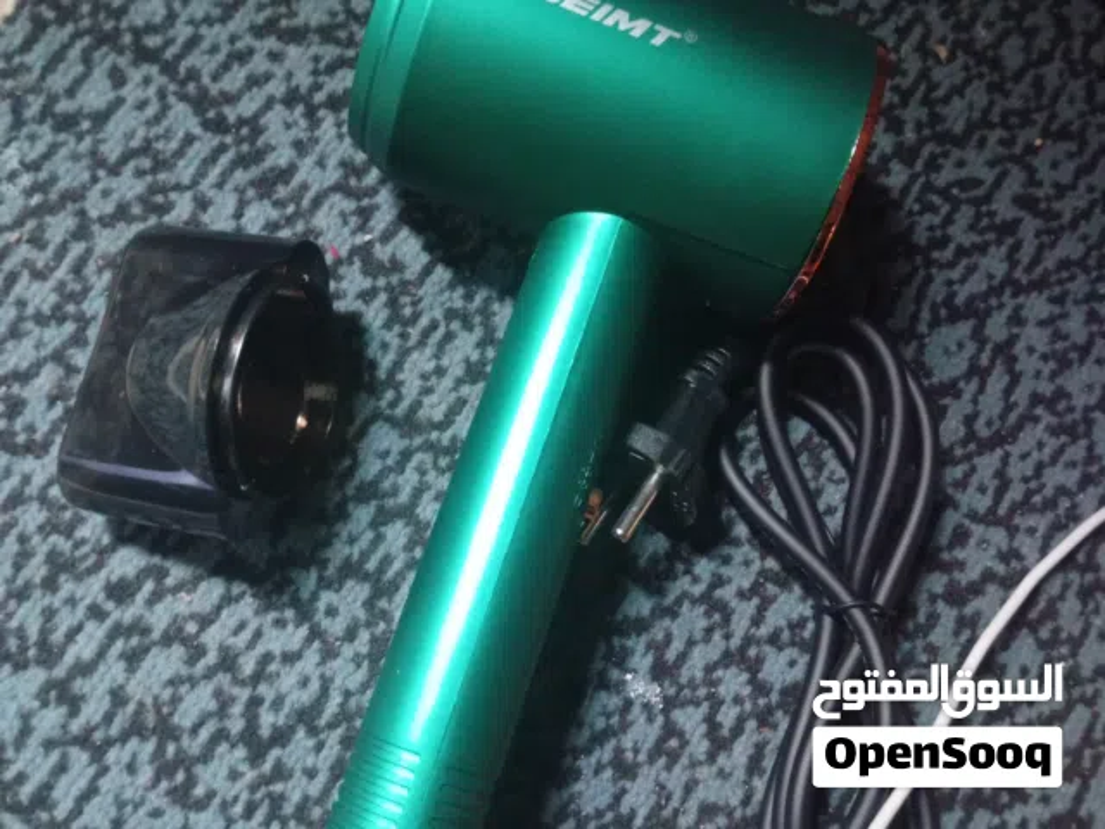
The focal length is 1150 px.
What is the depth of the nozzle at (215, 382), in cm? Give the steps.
Edges: (201, 230), (201, 535)
Actual size ≈ 7.8 cm
Size in pixels = 535 − 230 = 305 px
Distance = focal length × actual size / size in pixels = 1150 × 7.8 / 305 = 29.4 cm
